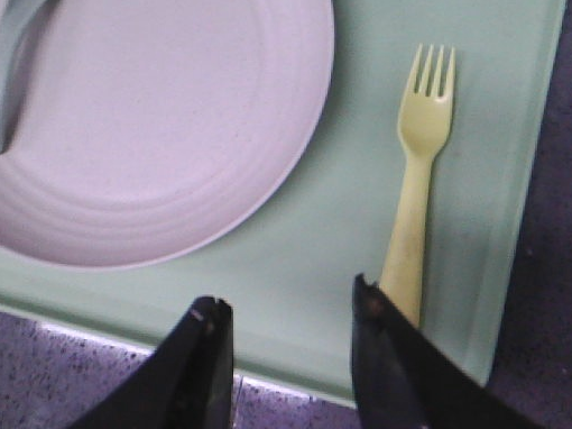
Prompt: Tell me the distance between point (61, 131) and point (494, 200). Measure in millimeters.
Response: Around 227 mm

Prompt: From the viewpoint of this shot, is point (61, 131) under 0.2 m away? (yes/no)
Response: No

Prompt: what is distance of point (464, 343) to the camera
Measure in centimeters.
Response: Around 27.0 cm

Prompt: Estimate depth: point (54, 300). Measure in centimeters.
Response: Around 28.8 cm

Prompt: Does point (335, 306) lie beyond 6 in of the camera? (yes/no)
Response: Yes

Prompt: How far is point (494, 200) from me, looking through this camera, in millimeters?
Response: Around 274 mm

